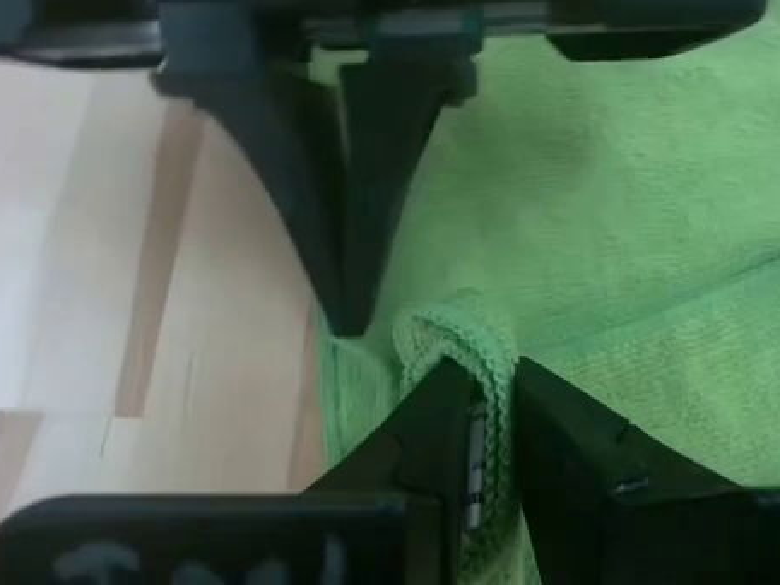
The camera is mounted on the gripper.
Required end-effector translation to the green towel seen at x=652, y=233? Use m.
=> right by 0.062 meters; up by 0.007 meters; forward by 0.078 meters
